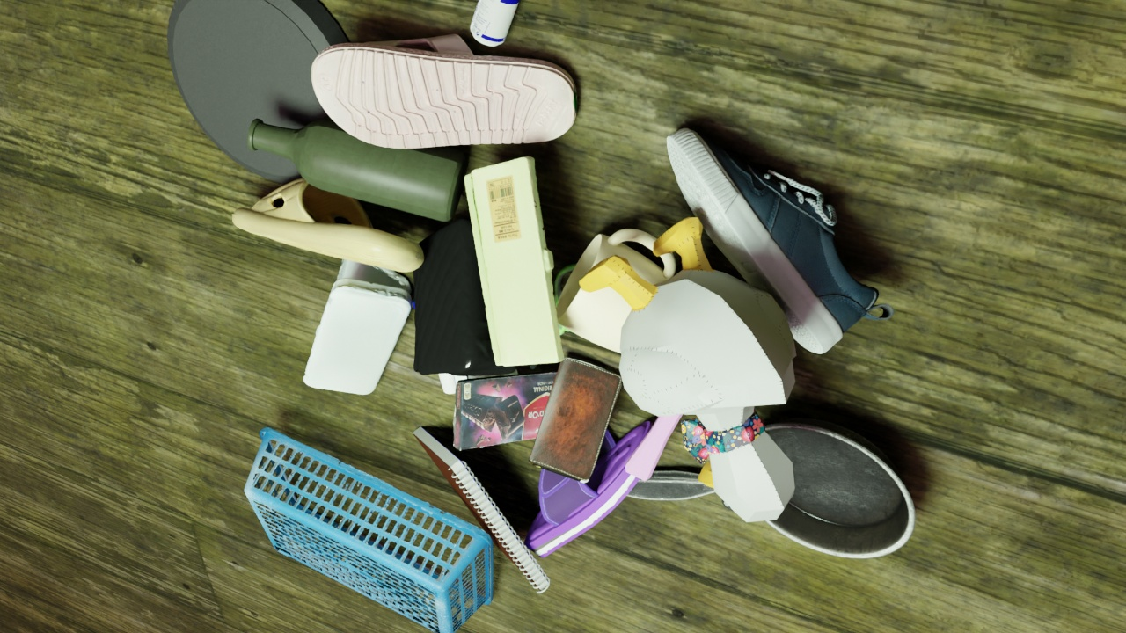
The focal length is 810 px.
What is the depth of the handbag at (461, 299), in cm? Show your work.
Opposite edges: (451, 220), (499, 376)
Actual size across the view ~ 16.9 cm
Size in pixels = sqrt((499 - 451)**2 + (376 - 220)**2) = 163 px
Distance = focal length * actual size / size in pixels = 810 * 16.9 / 163 = 84.0 cm
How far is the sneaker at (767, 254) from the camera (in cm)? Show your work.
Opposite edges: (680, 128), (847, 330)
Actual size across the view ~ 22.3 cm
Size in pixels = sqrt((847 - 680)**2 + (330 - 128)**2) = 262 px
Distance = focal length * actual size / size in pixels = 810 * 22.3 / 262 = 68.9 cm
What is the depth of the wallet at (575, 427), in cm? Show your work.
Opposite edges: (593, 363), (557, 473)
Actual size across the view ~ 12.5 cm
Size in pixels = sqrt((593 - 557)**2 + (473 - 363)**2) = 116 px
Distance = focal length * actual size / size in pixels = 810 * 12.5 / 116 = 87.3 cm
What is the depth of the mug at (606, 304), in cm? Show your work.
Opposite edges: (649, 233), (577, 336)
Actual size across the view ~ 12.0 cm
Size in pixels = sqrt((649 - 577)**2 + (336 - 233)**2) = 126 px
Distance = focal length * actual size / size in pixels = 810 * 12.0 / 126 = 77.1 cm
